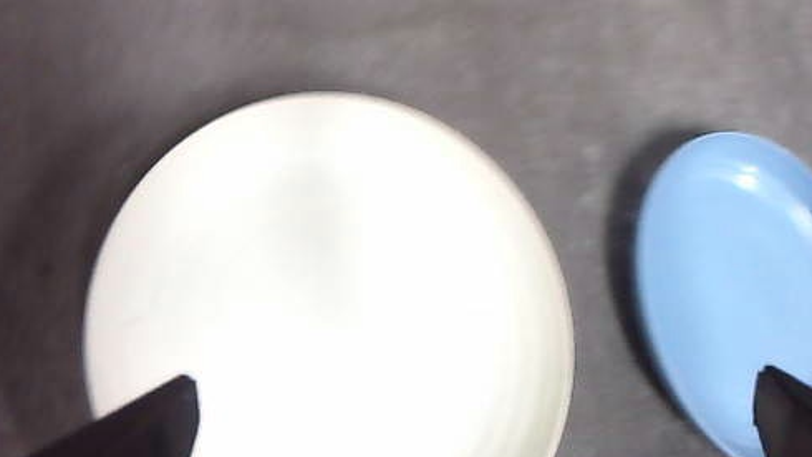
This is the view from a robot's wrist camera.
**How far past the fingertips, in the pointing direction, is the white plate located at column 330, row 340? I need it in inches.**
Close to 6.9 in.

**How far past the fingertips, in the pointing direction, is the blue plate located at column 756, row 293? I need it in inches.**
Close to 12.1 in.

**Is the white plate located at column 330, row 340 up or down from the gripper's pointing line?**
It's down in the gripper's frame.

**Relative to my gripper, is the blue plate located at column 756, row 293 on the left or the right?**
Right, judging by the image.

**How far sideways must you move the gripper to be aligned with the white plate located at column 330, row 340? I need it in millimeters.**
My estimate is 65 mm left.

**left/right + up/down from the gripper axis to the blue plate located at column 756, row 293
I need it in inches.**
Go 6.6 in right and 5.4 in down.

